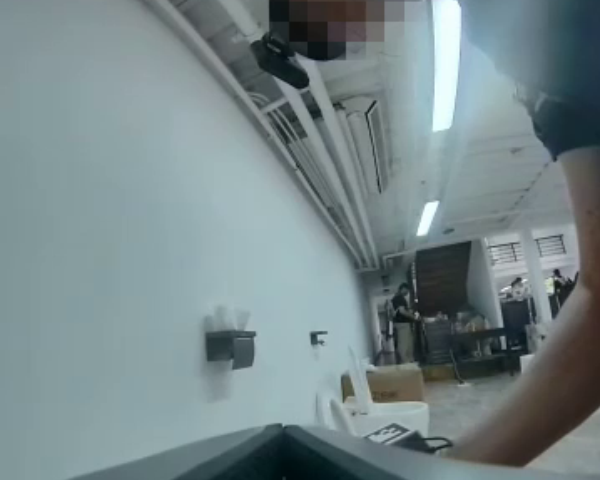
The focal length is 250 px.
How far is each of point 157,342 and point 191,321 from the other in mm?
153

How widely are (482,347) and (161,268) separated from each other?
4.81m

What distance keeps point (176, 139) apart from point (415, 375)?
2.78 metres

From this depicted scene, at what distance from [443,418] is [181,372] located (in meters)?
2.56

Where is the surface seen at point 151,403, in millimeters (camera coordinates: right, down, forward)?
(-397, 419, 504)

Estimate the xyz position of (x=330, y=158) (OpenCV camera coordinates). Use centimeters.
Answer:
(32.2, -88.0, 274.4)

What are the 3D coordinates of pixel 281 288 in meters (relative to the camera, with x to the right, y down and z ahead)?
(-0.107, 0.283, 1.460)

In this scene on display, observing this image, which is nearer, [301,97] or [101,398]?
[101,398]

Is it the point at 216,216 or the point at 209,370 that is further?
the point at 216,216

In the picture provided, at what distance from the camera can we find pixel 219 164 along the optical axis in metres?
1.21

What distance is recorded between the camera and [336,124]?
232.5cm

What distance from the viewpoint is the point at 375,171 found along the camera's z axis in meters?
3.21

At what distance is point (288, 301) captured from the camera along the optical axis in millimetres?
1486

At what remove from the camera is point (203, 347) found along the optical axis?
75.9 centimetres

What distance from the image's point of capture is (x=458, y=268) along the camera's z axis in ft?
15.12

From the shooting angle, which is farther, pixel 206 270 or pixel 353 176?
pixel 353 176

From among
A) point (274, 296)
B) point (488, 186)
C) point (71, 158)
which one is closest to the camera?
point (71, 158)

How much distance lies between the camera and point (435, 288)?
457.9cm

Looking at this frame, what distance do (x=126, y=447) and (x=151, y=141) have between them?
94.9cm

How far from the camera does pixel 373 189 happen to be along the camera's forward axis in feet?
11.59

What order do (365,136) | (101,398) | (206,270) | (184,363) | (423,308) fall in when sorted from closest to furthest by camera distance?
(101,398) < (184,363) < (206,270) < (365,136) < (423,308)

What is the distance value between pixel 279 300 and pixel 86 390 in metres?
1.08

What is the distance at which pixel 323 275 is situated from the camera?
2340mm
